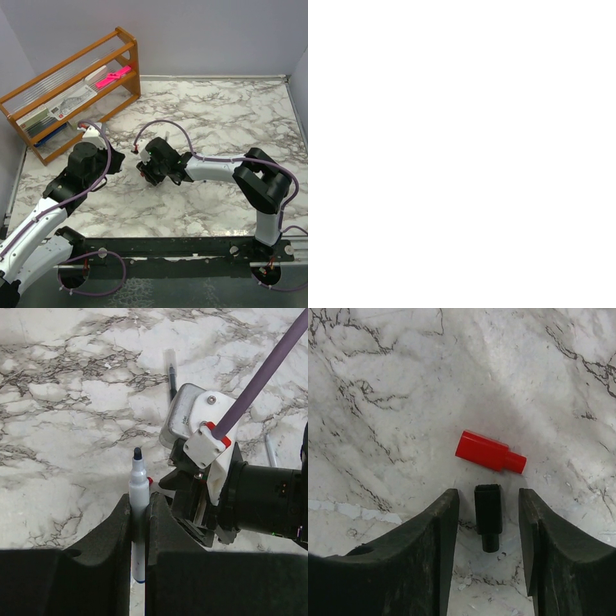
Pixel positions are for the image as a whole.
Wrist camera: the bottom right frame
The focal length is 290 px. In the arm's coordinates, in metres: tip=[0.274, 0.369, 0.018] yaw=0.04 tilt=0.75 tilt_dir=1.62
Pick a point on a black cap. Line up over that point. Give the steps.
Black cap: pixel (487, 508)
Going straight down, the gripper lands at: (489, 494)
Offset right in the image ≈ 0.000 m
Offset up in the image ≈ -0.007 m
Image right, in the arm's axes = (cos(yaw), sin(yaw)) = (cos(0.04), sin(0.04)) = (0.999, 0.040)
Image up, in the arm's axes = (-sin(yaw), cos(yaw)) = (-0.040, 0.999)
Move = offset right × image right + offset up × image up = 0.000 × (0.999, 0.040) + (-0.007) × (-0.040, 0.999) = (0.000, -0.007) m
New position = tip + move = (0.274, 0.369) + (0.000, -0.007) = (0.274, 0.362) m
Length of the move = √(0.000² + (-0.007)²) = 0.007 m
Already lined up (within 0.02 m)? 0.007 < 0.02, so yes
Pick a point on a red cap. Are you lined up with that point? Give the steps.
Red cap: pixel (490, 451)
Going straight down, the gripper lands at: (489, 494)
Offset right in the image ≈ 0.001 m
Offset up in the image ≈ 0.023 m
Image right, in the arm's axes = (cos(yaw), sin(yaw)) = (cos(0.04), sin(0.04)) = (0.999, 0.040)
Image up, in the arm's axes = (-sin(yaw), cos(yaw)) = (-0.040, 0.999)
Move = offset right × image right + offset up × image up = 0.001 × (0.999, 0.040) + 0.023 × (-0.040, 0.999) = (0.000, 0.023) m
New position = tip + move = (0.274, 0.369) + (0.000, 0.023) = (0.274, 0.392) m
Length of the move = √(0.000² + 0.023²) = 0.023 m
Lined up (within 0.02 m)? 0.023 ≥ 0.02, so no
